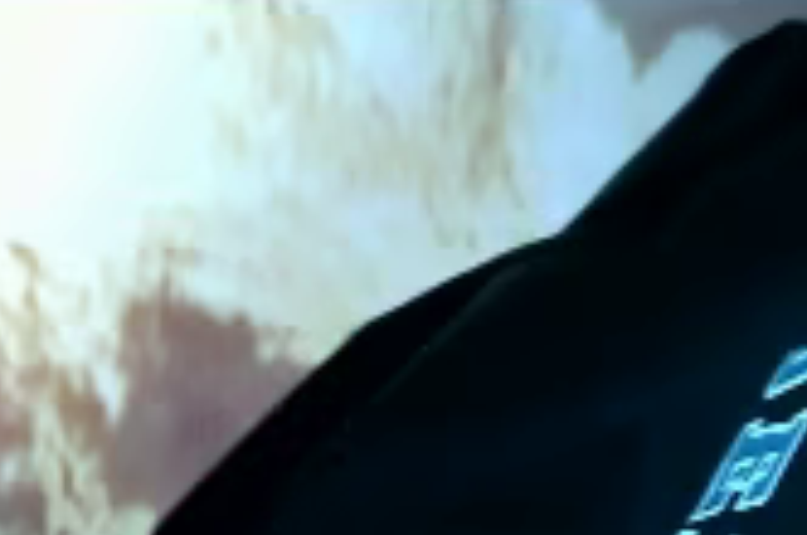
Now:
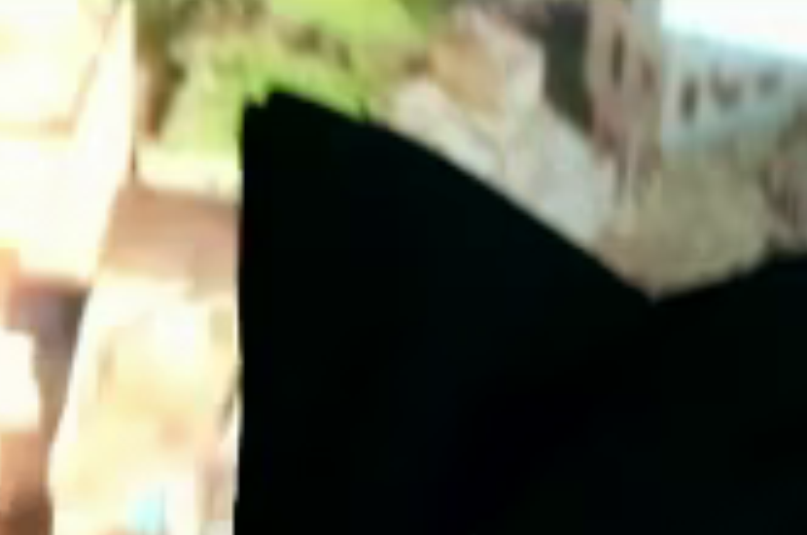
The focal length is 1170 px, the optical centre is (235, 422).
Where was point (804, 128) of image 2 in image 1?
out of view
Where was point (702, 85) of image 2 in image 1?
out of view
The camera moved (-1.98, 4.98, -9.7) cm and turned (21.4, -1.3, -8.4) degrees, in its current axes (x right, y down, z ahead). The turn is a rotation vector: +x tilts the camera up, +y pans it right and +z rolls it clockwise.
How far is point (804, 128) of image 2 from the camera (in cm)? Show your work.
In image 1: out of view, so can't triangulate
Depth by eye ≈ 30.8 cm
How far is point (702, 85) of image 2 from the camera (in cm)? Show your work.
In image 1: out of view, so can't triangulate
Depth by eye ≈ 28.9 cm
